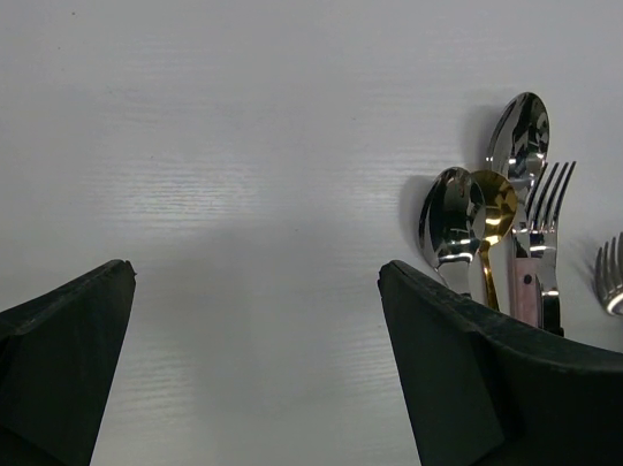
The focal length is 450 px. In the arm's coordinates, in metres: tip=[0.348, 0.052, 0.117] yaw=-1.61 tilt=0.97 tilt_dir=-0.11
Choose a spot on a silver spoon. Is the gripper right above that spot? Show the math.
Silver spoon: pixel (519, 142)
Spot straight below the gripper: (244, 261)
Gap right in the image ~ 0.153 m
Gap up in the image ~ 0.065 m
Image right, in the arm's axes = (cos(yaw), sin(yaw)) = (cos(-1.61), sin(-1.61)) = (-0.039, -0.999)
Image up, in the arm's axes = (-sin(yaw), cos(yaw)) = (0.999, -0.039)
Move = gap right * image right + gap up * image up = 0.153 * (-0.039, -0.999) + 0.065 * (0.999, -0.039) = (0.059, -0.155) m
New position = tip + move = (0.348, 0.052) + (0.059, -0.155) = (0.407, -0.103) m
Distance to move = sqrt(0.059**2 + (-0.155)**2) = 0.166 m
Lined up (within 0.02 m)? 0.166 >= 0.02, so no
